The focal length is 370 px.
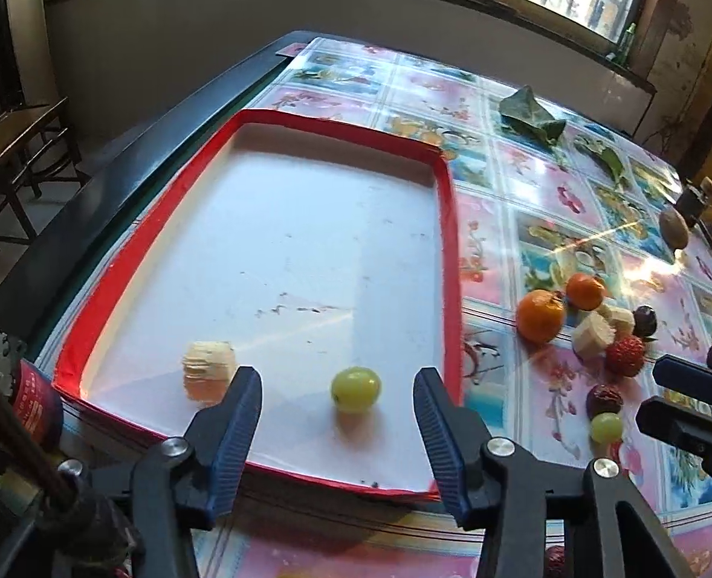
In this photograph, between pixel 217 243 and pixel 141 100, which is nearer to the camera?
pixel 217 243

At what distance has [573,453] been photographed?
7.48 inches

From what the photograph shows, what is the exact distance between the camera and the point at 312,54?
50.3cm

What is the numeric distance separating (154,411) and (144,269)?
0.096 metres

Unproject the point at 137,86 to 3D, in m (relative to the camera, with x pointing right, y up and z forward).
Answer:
(-0.966, 0.905, 1.269)

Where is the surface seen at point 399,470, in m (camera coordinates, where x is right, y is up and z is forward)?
(0.023, -0.091, 0.171)

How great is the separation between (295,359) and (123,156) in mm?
263

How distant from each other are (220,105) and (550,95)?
1.283m

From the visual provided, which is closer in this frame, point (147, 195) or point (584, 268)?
point (147, 195)

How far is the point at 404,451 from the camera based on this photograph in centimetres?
17.8

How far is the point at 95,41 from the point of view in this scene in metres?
1.070

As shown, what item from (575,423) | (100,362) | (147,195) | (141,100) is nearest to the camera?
(100,362)

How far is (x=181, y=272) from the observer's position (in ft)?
0.722

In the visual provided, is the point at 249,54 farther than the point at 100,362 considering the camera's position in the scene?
Yes

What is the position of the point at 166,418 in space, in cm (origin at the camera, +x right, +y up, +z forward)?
(-9.6, -6.7, 16.4)

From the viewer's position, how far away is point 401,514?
0.519 feet

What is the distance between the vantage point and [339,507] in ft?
0.513

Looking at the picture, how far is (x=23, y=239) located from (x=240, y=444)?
145.0 centimetres

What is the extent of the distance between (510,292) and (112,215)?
12.19 inches

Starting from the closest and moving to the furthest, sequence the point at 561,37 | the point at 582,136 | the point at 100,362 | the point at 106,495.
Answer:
the point at 106,495, the point at 100,362, the point at 582,136, the point at 561,37

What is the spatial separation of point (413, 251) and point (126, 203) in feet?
0.744

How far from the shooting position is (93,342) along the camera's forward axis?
17.1cm

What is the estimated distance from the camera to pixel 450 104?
47.0 cm
